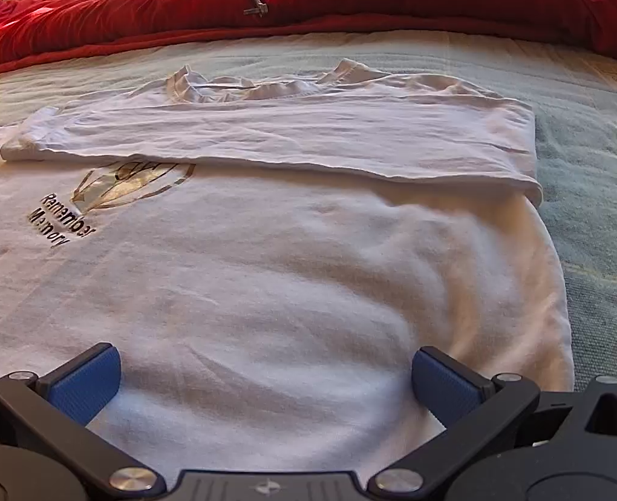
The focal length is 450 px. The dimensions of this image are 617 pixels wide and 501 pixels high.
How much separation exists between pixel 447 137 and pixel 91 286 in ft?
0.728

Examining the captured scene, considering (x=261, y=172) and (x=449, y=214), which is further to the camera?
(x=261, y=172)

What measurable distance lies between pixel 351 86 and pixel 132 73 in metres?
0.340

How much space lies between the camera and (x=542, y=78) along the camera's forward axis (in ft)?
1.393

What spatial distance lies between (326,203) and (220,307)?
0.261ft

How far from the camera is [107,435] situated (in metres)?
0.123

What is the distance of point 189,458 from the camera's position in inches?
4.66

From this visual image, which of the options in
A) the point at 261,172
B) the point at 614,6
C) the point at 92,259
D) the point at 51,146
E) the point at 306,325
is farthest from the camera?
the point at 614,6

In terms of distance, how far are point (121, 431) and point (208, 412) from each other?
0.095 feet

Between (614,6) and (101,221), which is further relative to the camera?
(614,6)

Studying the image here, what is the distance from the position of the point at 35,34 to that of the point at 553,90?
100.2 cm

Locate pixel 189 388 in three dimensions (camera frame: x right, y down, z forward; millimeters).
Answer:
(-38, 45, 138)

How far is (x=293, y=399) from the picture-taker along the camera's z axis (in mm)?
134

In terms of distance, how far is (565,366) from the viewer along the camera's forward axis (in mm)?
131

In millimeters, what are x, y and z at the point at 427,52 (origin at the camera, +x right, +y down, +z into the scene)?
(146, -233, 488)

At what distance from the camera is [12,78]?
2.321ft

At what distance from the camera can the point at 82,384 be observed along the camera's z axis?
102 mm

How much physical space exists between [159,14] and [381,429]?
2.669ft

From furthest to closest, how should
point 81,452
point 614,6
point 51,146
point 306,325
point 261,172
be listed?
point 614,6 → point 51,146 → point 261,172 → point 306,325 → point 81,452

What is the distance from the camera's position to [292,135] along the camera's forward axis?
0.289m

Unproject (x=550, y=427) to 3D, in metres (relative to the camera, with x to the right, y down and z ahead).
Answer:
(0.051, 0.036, 0.079)

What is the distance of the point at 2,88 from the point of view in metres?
0.646

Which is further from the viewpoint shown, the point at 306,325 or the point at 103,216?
the point at 103,216
